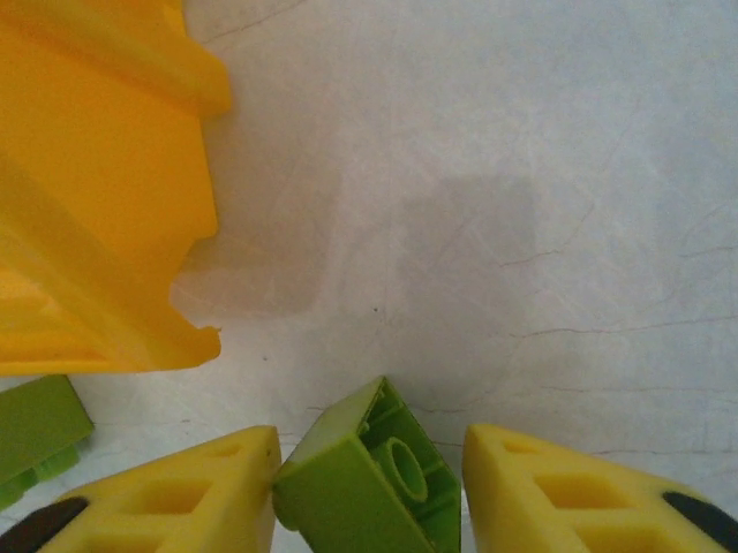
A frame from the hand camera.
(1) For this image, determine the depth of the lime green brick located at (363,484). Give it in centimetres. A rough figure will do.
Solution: 7 centimetres
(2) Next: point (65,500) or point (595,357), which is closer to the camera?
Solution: point (65,500)
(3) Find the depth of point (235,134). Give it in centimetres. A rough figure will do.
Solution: 11 centimetres
